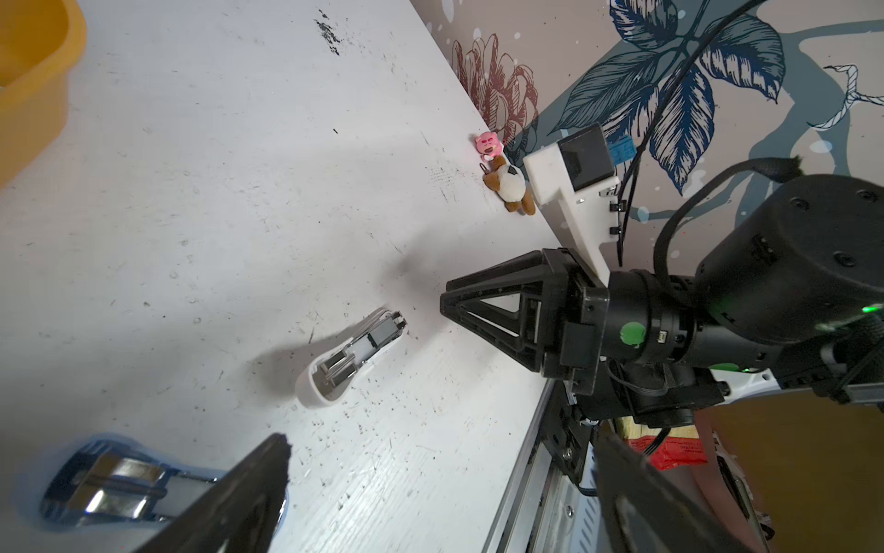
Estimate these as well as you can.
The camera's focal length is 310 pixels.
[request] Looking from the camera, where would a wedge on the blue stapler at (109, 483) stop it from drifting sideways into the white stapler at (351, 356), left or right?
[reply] right
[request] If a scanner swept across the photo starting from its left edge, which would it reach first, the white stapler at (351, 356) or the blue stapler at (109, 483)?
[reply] the blue stapler
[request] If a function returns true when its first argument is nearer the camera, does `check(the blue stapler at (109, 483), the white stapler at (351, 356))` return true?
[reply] yes
